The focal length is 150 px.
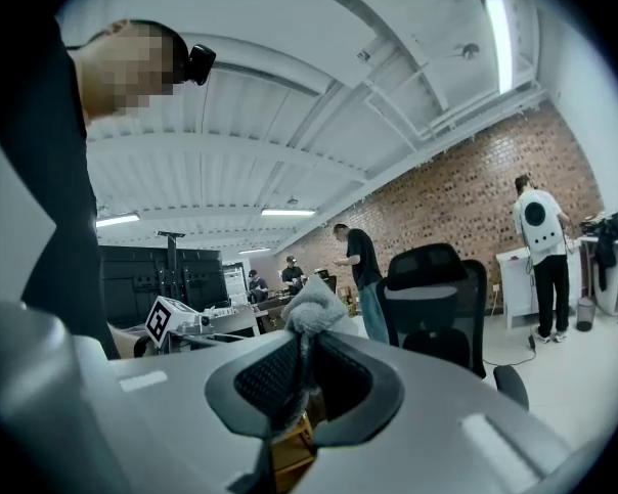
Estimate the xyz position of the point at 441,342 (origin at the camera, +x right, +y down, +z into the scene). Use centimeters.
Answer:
(57.1, 40.5, 47.2)

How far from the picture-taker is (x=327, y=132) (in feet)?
5.68

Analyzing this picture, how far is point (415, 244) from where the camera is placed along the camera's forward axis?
7.214 feet

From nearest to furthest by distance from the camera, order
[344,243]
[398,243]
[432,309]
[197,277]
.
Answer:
[432,309] < [197,277] < [398,243] < [344,243]

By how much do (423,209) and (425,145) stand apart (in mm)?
995

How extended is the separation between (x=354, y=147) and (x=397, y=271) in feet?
7.21

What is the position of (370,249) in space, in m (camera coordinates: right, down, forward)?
(0.650, 0.019, 1.554)

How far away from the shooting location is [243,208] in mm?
3032

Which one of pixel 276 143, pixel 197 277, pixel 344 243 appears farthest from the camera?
pixel 344 243

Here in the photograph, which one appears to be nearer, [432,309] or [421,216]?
[432,309]

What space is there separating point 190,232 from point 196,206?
136.0 cm

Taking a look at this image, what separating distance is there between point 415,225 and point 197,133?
3.15m

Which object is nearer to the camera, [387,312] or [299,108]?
[387,312]

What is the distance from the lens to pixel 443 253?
0.50 metres

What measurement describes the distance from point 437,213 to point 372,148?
4.632ft

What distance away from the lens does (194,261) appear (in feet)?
4.22

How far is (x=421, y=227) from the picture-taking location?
6.922ft

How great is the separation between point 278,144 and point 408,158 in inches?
80.55

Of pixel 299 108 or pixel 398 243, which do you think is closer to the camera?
pixel 299 108

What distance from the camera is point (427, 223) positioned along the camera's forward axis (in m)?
2.03

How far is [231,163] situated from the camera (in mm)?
1853

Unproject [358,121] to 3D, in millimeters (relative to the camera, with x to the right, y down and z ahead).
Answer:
(612, -1578, 1583)

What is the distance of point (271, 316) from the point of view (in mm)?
669
